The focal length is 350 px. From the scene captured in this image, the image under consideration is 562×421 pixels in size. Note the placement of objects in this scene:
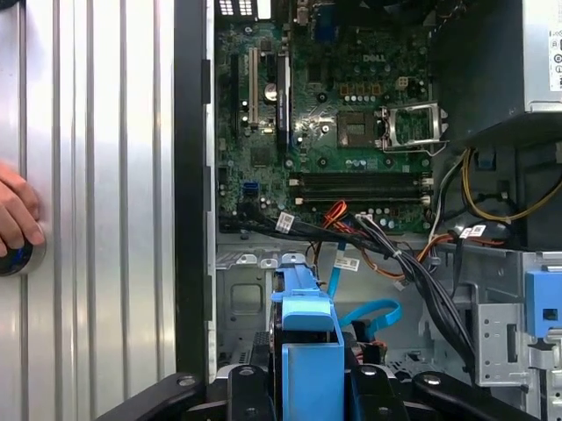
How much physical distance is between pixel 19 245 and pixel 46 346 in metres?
0.13

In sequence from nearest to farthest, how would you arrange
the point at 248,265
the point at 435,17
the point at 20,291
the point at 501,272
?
the point at 248,265
the point at 501,272
the point at 435,17
the point at 20,291

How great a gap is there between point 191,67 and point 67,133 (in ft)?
0.85

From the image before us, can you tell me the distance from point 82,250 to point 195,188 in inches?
9.97

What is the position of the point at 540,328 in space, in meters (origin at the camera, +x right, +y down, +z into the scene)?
(0.185, 0.081, 0.244)

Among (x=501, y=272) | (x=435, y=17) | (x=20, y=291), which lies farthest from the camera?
(x=20, y=291)

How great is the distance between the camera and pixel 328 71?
40.1cm

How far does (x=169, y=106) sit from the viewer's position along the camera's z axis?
416 millimetres

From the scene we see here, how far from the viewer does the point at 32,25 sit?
414mm

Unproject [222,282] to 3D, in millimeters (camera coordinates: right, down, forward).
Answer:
(-66, 80, 407)

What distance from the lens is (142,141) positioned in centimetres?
41.4

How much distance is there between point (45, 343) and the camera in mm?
407

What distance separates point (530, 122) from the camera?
0.29 m

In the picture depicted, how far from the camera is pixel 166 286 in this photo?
0.41 m

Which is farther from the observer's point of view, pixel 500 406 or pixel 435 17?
pixel 435 17

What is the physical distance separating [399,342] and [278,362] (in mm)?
344

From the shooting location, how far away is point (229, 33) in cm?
40.0

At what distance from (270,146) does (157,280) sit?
20.5 centimetres

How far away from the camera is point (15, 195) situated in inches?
14.83

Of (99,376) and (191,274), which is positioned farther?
(99,376)

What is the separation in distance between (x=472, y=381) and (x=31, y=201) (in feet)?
1.57

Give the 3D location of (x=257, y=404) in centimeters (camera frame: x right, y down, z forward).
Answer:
(-0.5, 4.9, 9.0)

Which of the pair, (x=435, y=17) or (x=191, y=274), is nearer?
(x=191, y=274)
